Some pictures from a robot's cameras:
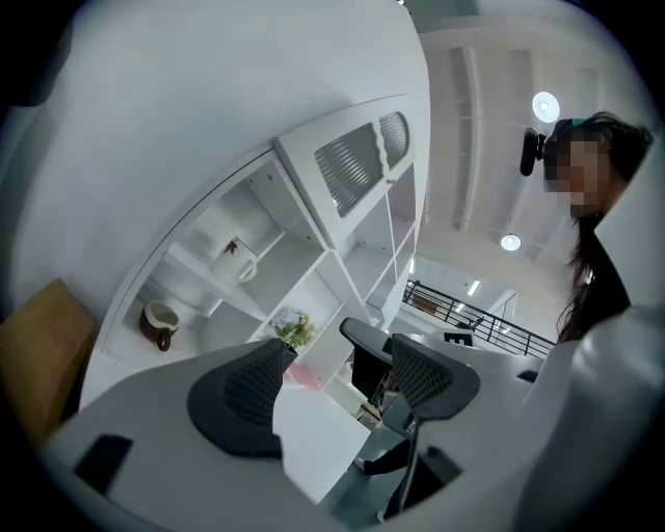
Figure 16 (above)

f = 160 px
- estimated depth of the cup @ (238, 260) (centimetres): 31.5
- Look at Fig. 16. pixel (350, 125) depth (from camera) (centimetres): 31.7
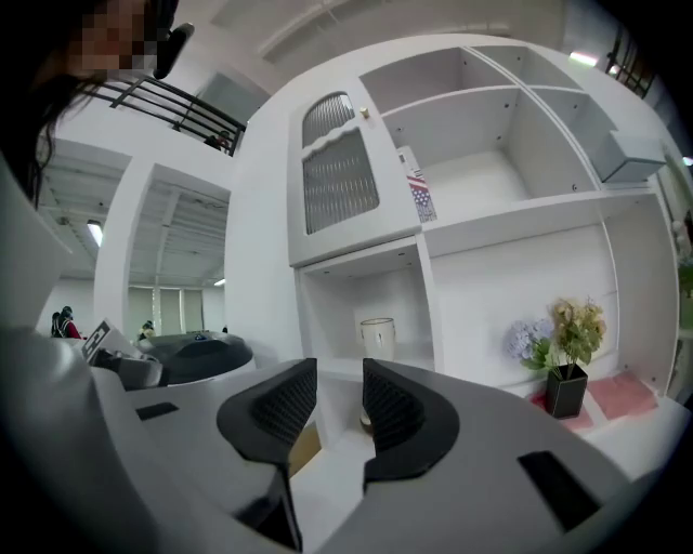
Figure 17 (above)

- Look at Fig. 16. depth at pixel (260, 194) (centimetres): 41.9
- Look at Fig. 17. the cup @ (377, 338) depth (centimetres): 33.7
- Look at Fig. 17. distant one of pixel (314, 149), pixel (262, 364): pixel (262, 364)
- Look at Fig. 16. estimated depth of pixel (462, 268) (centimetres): 500.2
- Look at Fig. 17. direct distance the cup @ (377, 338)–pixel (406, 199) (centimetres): 28.1
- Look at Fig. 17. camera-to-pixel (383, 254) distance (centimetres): 31.5
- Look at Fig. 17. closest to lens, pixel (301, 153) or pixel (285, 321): pixel (301, 153)
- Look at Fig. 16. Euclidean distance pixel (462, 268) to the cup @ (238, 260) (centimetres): 693.9
